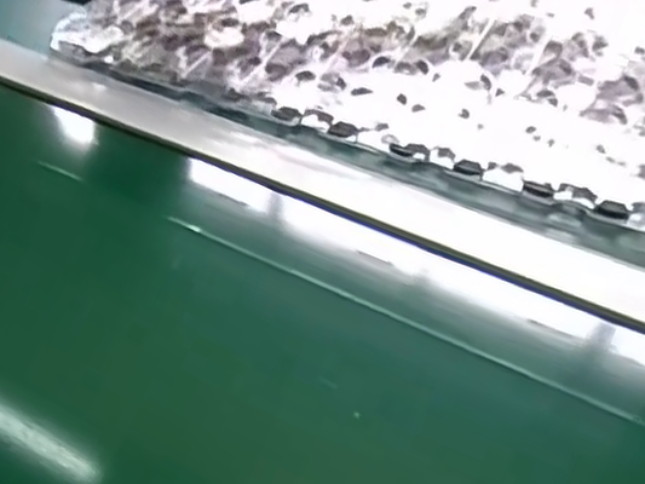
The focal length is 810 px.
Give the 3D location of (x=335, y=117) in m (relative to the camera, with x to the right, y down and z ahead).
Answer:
(0.005, -0.082, 0.569)

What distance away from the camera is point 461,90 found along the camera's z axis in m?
0.59

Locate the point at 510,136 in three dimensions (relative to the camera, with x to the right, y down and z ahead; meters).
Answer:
(0.114, -0.066, 0.559)

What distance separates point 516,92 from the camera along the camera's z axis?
597 mm

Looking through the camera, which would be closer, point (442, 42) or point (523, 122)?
point (523, 122)

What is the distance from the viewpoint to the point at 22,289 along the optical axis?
1597mm

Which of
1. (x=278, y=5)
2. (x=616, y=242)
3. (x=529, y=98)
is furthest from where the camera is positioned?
(x=278, y=5)

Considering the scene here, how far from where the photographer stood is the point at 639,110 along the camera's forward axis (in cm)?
59.2

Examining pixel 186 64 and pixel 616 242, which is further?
pixel 186 64

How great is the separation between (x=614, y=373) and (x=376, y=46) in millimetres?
306

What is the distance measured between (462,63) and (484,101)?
0.05m

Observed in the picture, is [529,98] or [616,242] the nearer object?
[616,242]

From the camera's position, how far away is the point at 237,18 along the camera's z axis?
2.162 ft

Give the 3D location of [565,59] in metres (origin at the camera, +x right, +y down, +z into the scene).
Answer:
(0.165, -0.126, 0.632)

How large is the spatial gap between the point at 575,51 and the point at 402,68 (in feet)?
0.42

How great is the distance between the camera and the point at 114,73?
59.2cm

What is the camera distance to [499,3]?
27.39 inches

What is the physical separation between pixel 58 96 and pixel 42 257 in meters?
1.02

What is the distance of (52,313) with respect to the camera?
5.407ft

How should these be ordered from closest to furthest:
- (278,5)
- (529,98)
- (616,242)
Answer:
1. (616,242)
2. (529,98)
3. (278,5)

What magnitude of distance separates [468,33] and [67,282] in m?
1.15

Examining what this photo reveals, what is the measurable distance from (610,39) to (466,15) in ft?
0.34

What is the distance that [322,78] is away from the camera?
1.972 ft
